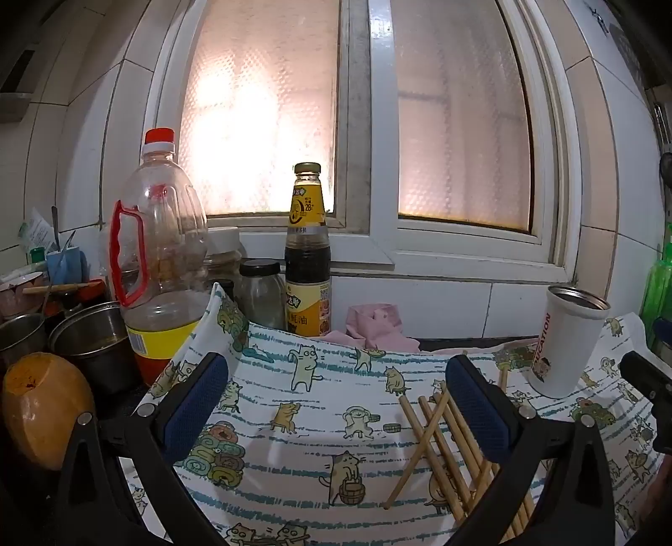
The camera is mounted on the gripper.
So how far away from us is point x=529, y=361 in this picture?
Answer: The camera is 0.272 meters from point x=529, y=361.
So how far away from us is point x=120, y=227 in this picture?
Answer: The camera is 0.168 meters from point x=120, y=227.
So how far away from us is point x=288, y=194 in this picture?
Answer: The camera is 0.393 meters from point x=288, y=194.
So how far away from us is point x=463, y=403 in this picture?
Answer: The camera is 0.083 meters from point x=463, y=403.
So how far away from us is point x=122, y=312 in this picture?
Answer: The camera is 0.182 meters from point x=122, y=312.
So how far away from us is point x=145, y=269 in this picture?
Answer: The camera is 0.182 meters from point x=145, y=269.
